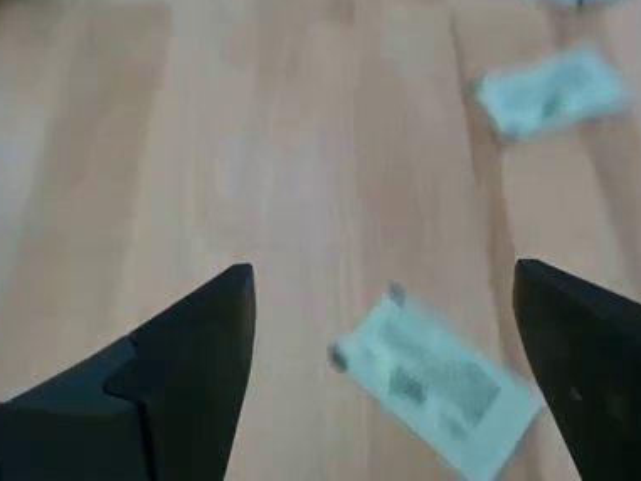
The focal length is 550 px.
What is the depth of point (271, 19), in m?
0.274
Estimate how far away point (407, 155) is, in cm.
22.6
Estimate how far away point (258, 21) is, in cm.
27.4
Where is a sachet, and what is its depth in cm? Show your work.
Position in the image: (436, 382)
Opposite edges: (365, 315), (515, 447)
Span in the image = √((515 - 365)² + (447 - 315)²) = 200 px
Real span ≈ 6.2 cm
Depth = focal length · real span / span in the image = 550 · 6.2 / 200 = 17.1 cm
